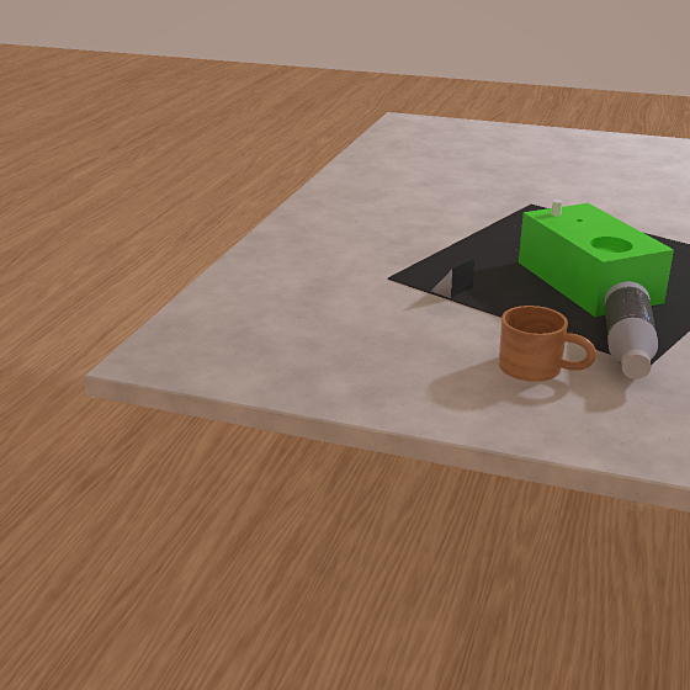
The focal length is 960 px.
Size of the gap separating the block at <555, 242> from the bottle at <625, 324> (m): 0.008
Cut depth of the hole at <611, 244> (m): 0.012
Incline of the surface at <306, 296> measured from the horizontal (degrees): 0
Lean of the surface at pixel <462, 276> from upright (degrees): 0
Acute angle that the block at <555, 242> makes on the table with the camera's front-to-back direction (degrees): 22
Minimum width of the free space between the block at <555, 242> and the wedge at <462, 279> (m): 0.099
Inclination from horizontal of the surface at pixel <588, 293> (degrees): 90
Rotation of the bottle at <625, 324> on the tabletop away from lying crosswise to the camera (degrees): 79
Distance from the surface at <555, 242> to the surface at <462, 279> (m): 0.130
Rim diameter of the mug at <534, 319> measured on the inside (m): 0.065
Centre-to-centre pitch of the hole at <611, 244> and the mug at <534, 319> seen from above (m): 0.216
